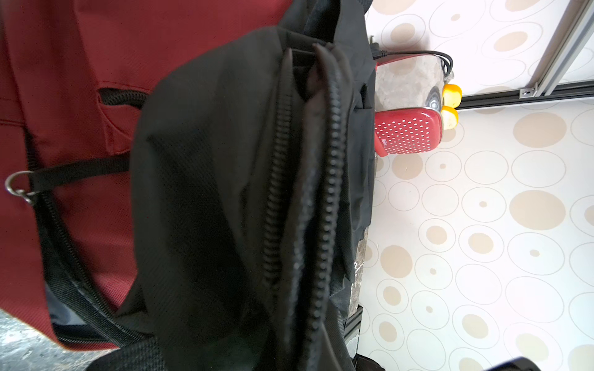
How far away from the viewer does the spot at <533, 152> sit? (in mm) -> 606
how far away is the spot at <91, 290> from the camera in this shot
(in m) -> 0.132
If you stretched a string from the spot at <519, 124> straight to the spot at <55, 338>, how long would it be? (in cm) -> 100.8
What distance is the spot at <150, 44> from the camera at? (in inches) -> 5.4
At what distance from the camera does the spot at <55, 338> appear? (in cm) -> 11.7
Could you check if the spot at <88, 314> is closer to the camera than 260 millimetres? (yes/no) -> Yes
